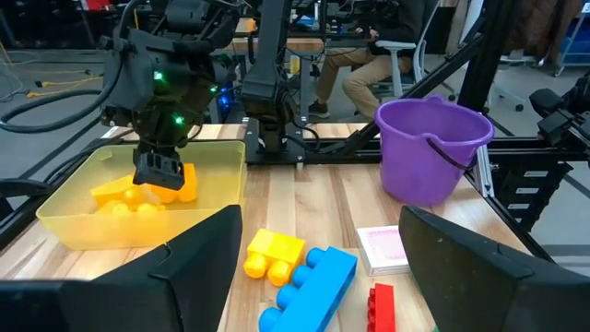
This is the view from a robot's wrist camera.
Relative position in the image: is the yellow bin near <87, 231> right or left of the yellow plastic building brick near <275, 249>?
left
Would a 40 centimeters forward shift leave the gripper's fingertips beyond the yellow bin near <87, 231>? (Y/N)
Y
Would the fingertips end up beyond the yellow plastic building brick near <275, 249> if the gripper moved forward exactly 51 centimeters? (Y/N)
Y
